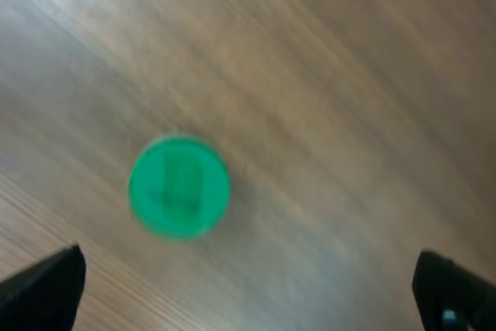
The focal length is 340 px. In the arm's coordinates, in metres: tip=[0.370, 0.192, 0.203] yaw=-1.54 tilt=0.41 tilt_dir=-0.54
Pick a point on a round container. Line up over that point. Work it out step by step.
Round container: at (178, 184)
Going straight down, the gripper lands at: (195, 160)
Error right in the image ≈ -0.015 m
Error up in the image ≈ -0.020 m
Image right, in the arm's axes = (cos(yaw), sin(yaw)) = (cos(-1.54), sin(-1.54)) = (0.031, -1.000)
Image up, in the arm's axes = (-sin(yaw), cos(yaw)) = (1.000, 0.031)
Move = error right × image right + error up × image up = -0.015 × (0.031, -1.000) + (-0.020) × (1.000, 0.031) = (-0.020, 0.014) m
New position = tip + move = (0.370, 0.192) + (-0.020, 0.014) = (0.350, 0.206) m
Length of the move = √((-0.020)² + 0.014²) = 0.024 m
Lined up to begin with (within 0.02 m)? 0.024 ≥ 0.02, so no
